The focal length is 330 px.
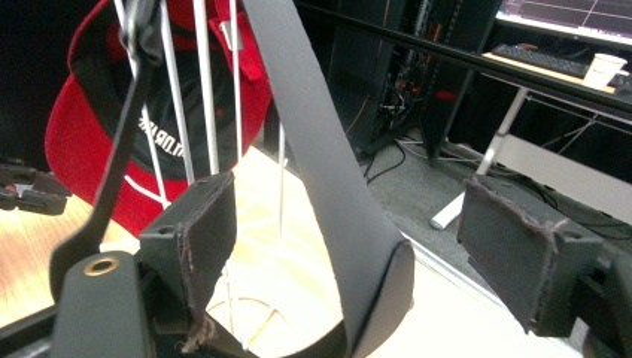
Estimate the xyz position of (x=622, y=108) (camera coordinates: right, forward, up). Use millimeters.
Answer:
(726, 763, 167)

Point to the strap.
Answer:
(321, 149)

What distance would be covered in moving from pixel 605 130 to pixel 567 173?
313mm

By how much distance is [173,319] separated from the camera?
0.070 metres

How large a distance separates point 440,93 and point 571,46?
623mm

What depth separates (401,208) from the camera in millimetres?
1576

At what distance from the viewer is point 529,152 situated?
4.700 ft

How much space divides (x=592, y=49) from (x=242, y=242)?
56.00 inches

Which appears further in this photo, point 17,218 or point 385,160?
point 385,160

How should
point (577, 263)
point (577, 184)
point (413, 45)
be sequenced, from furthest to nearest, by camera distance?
point (577, 184) → point (413, 45) → point (577, 263)

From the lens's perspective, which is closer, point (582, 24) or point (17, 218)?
point (17, 218)

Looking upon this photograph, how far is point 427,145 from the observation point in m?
1.848

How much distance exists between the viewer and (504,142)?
4.902ft

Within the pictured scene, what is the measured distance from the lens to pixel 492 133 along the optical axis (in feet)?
6.393

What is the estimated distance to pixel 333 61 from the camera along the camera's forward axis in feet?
5.341

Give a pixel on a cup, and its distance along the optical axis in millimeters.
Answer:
[604, 70], 931 millimeters

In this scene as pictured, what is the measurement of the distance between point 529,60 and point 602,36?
25.9 cm

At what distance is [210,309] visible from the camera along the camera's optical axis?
424 millimetres

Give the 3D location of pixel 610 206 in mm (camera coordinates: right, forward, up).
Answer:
(1185, 1293, -113)
